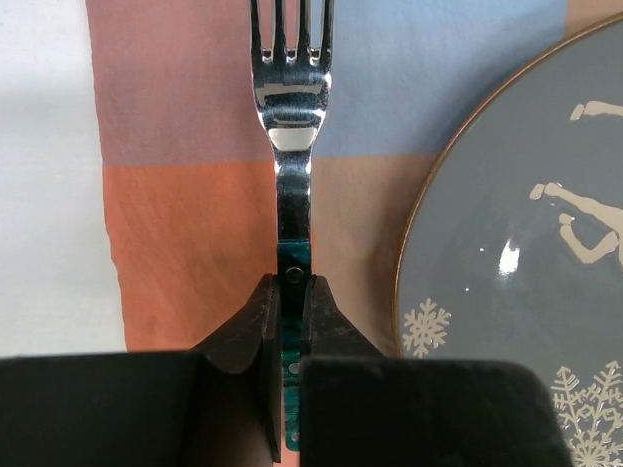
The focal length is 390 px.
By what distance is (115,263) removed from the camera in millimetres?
169

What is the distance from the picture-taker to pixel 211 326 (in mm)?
175

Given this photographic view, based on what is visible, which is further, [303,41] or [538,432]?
[303,41]

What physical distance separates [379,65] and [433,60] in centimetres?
2.1

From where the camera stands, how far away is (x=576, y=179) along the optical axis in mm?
156

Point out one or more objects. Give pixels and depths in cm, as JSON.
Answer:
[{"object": "fork", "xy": [291, 142], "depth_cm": 12.6}]

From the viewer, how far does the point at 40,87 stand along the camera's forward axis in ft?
0.514

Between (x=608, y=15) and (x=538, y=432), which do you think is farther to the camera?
(x=608, y=15)

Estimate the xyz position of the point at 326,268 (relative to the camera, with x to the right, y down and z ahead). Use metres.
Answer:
(0.007, 0.015, 0.170)

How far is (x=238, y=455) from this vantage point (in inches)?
2.45

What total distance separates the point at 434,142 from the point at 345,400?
0.144 m

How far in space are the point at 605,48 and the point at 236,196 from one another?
0.484ft

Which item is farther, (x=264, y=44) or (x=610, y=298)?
(x=610, y=298)

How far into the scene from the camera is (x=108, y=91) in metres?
0.153

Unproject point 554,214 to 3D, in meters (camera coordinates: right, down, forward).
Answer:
(0.101, -0.008, 0.160)

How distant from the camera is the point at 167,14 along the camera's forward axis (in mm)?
147

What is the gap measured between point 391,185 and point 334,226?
0.095ft

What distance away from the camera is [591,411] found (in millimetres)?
181
